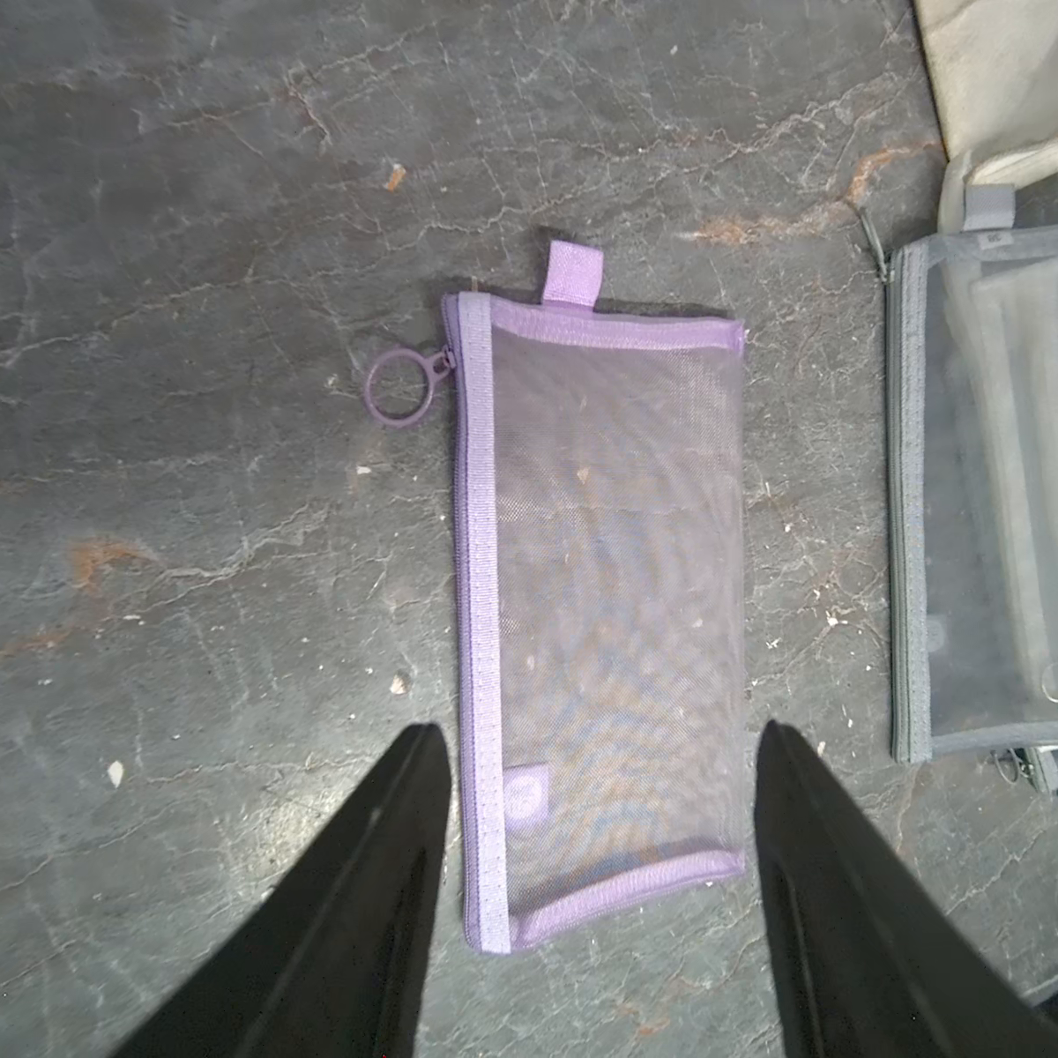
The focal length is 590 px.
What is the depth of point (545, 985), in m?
0.225
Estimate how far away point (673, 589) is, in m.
0.239
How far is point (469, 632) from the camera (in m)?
0.208
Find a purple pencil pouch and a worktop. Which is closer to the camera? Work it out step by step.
Purple pencil pouch: pixel (608, 568), depth: about 22.9 cm
Worktop: pixel (58, 548), depth: about 16.6 cm
Compare the depths: 16.6 < 22.9
Closer to the camera: worktop
